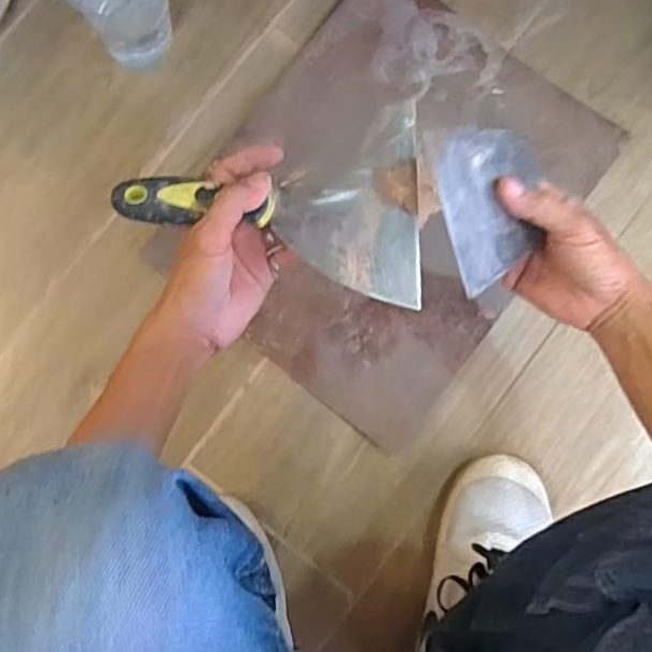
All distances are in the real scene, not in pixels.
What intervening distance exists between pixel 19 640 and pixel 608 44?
73.1 cm

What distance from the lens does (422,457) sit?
2.017ft

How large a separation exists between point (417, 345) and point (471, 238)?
0.651ft

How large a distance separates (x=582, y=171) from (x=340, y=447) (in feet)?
1.181

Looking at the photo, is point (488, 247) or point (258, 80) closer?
point (488, 247)

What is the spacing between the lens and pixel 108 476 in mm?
220

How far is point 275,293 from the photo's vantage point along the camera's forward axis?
626 millimetres

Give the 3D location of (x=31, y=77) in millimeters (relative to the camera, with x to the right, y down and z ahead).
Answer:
(-296, -250, 635)

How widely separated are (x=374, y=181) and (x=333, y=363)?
0.224 m

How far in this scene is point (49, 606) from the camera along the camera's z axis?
0.188 meters

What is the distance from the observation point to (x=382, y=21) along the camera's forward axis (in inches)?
25.69

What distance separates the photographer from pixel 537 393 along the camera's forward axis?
0.634 m

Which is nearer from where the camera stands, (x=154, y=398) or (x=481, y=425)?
(x=154, y=398)

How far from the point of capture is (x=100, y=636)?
0.187m

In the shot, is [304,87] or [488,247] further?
[304,87]

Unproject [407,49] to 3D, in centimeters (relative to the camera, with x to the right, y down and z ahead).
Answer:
(8.1, -27.7, 65.4)

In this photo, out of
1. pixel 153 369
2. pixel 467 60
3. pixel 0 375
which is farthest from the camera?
pixel 467 60

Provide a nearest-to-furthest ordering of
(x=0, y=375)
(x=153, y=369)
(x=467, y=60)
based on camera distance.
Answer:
(x=153, y=369) → (x=0, y=375) → (x=467, y=60)

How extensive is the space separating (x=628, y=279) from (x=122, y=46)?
1.649 ft

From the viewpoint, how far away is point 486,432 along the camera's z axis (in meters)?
0.629

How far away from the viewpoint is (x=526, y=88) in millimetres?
661

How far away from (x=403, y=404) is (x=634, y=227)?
292mm

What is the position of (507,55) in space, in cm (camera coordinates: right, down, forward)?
(18.3, -27.4, 66.8)
